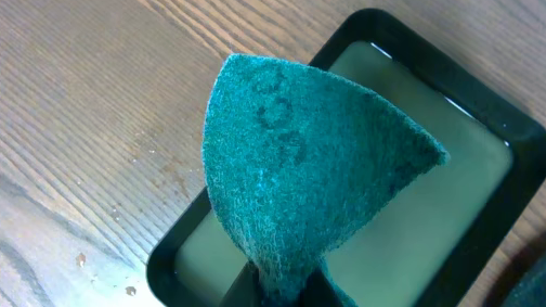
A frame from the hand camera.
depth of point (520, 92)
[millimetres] 297mm
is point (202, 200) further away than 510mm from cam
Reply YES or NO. NO
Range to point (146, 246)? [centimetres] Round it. 28cm
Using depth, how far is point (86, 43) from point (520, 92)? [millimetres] 382mm
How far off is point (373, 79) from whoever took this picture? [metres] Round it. 0.30m
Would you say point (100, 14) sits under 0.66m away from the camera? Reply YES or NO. YES
